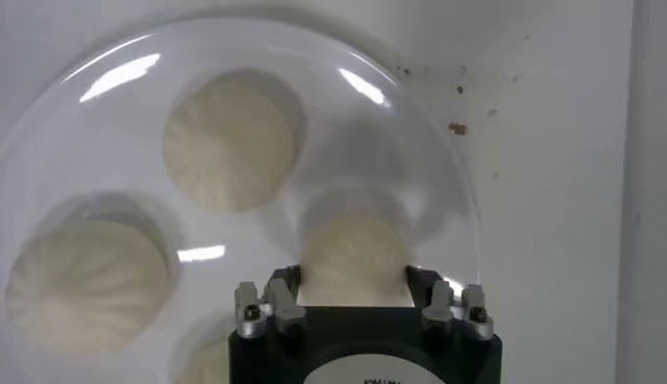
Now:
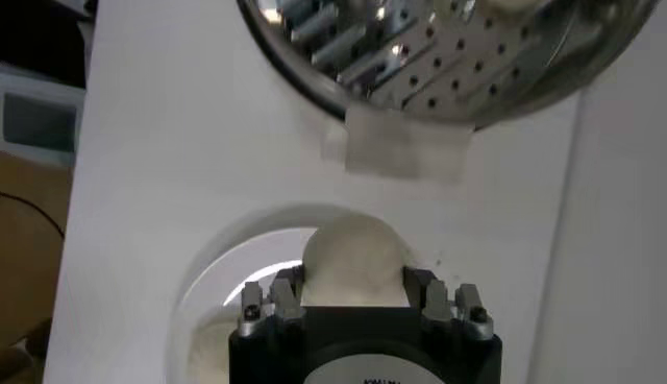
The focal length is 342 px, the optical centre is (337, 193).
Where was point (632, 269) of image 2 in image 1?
out of view
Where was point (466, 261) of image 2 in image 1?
[502, 86]
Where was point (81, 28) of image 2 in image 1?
out of view
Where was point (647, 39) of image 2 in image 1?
out of view
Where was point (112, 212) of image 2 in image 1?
out of view
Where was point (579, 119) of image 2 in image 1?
out of view
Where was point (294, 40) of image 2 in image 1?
out of view
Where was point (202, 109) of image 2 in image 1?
out of view
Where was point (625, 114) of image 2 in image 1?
out of view
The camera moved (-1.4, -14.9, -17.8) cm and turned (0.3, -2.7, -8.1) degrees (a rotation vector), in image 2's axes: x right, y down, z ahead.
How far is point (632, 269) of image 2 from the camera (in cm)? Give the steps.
Match in image 1: out of view, so can't triangulate
Depth by eye ≈ 43.3 cm
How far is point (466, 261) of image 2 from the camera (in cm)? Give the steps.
Match in image 1: (502, 86)
Lens distortion: small
Without the rotation = (502, 86) rotated by (-0.3, 2.7, 8.1) degrees = (536, 111)
Parallax in y = 111 − 261 = -150 px
Pixels from centre = 111 − 193 = -82 px
Depth = (focal length × move down − pixels from centre × move ahead) / parallax = (342 × (-14.9) − (-82) × (-17.8)) / (-150) = (-5095.8 − 1459.6) / (-150) = -6555.4 / (-150) = 43.7 cm
